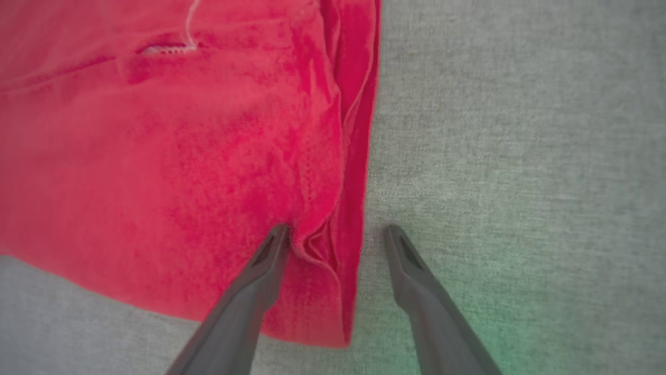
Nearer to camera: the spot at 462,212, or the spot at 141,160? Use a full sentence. Measured from the camera, the closer of the spot at 462,212 and the spot at 141,160 is the spot at 462,212.
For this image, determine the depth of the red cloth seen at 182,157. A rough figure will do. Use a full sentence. Looking through the camera, the red cloth seen at 182,157 is about 11 cm away.
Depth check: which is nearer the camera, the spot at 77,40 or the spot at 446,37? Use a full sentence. In this photo, of the spot at 77,40 and the spot at 446,37, the one closer to the camera is the spot at 446,37.
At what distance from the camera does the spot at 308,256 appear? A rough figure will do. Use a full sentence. Looking through the camera, the spot at 308,256 is about 9 cm away.
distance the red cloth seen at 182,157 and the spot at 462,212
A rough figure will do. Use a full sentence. As the crow flies, the red cloth seen at 182,157 to the spot at 462,212 is 11 cm.
